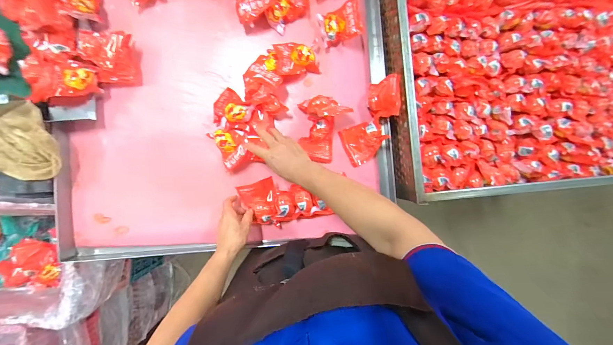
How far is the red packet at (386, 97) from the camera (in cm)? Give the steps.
Opposite edges: (388, 74), (388, 117)
Physical size ≈ 10.1 cm
Apparent size = 117 − 74 = 43 px
Focal length ≈ 270 px
Depth = focal length × physical size / apparent size = 270 × 10.1 / 43 = 63.4 cm
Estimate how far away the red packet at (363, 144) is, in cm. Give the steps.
Opposite edges: (346, 154), (387, 134)
Physical size ≈ 11.2 cm
Apparent size = √((387 − 346)² + (154 − 134)²) = 46 px
Depth = focal length × physical size / apparent size = 270 × 11.2 / 46 = 65.7 cm
